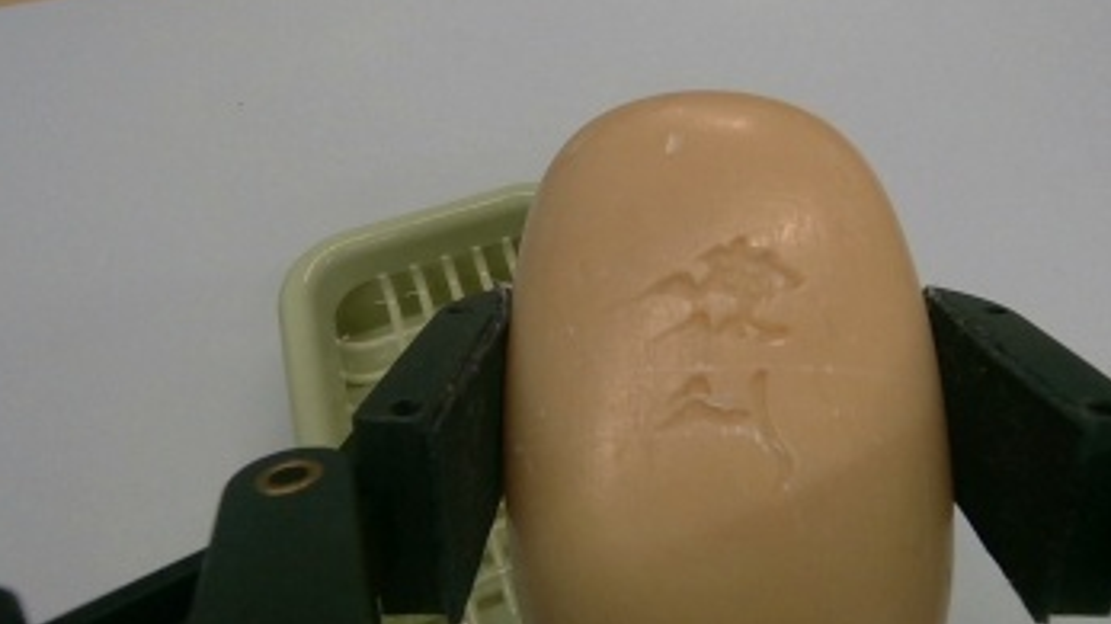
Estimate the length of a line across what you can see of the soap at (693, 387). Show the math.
Real size ~ 5.2 cm
Opposite edges: (507, 387), (936, 387)
Apparent size = 936 - 507 = 429 px
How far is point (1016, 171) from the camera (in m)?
0.248
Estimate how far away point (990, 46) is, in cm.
28.5
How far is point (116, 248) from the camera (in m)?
0.219
